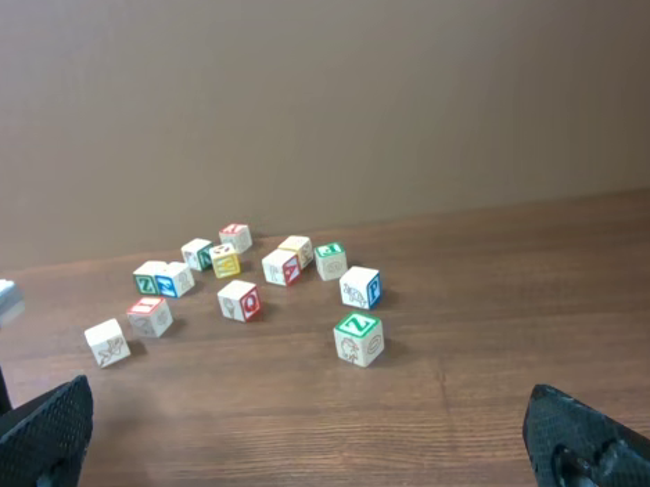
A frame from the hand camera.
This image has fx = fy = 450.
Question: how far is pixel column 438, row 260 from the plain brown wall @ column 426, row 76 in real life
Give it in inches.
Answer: It's about 8.9 inches.

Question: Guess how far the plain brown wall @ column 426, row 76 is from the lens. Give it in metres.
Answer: Roughly 0.550 metres from the viewpoint.

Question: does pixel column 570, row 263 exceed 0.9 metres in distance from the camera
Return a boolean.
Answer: False

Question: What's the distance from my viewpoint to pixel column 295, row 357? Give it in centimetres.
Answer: Estimated at 40.0 centimetres.

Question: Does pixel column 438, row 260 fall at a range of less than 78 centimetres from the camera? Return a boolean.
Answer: True

